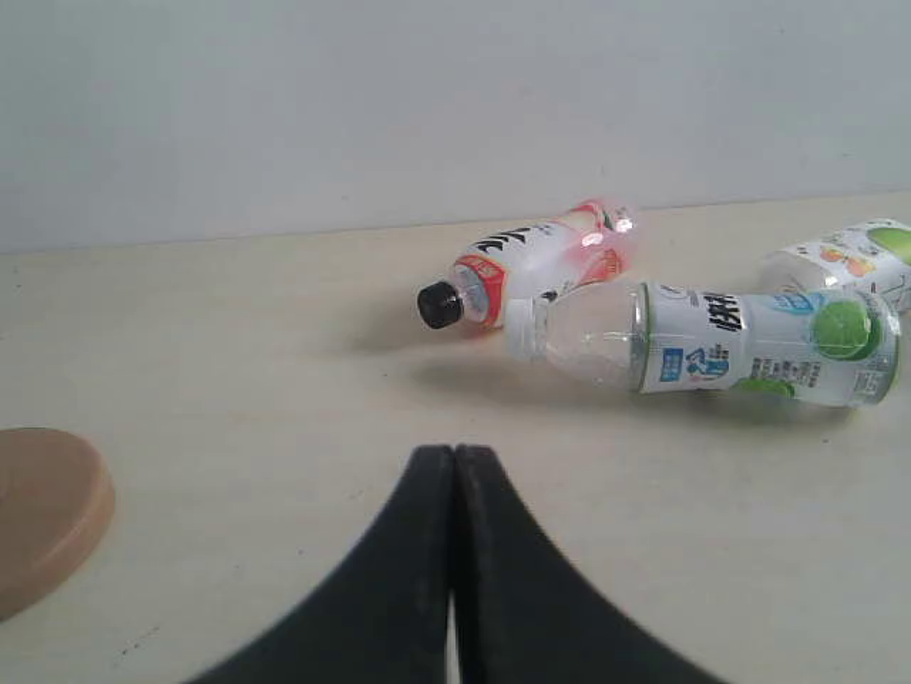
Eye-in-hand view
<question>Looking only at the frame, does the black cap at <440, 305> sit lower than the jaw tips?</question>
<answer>No.</answer>
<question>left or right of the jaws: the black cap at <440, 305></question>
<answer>left</answer>
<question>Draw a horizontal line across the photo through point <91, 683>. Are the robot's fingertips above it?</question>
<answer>Yes.</answer>
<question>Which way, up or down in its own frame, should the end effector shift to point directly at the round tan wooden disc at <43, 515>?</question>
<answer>down</answer>
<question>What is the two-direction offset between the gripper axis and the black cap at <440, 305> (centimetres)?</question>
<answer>left 1.1, then down 9.2</answer>
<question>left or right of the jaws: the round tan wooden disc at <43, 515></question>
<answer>left</answer>
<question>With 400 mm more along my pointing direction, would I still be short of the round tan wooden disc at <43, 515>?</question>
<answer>No.</answer>
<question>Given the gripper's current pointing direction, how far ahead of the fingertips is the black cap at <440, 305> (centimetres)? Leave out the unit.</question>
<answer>34.5</answer>
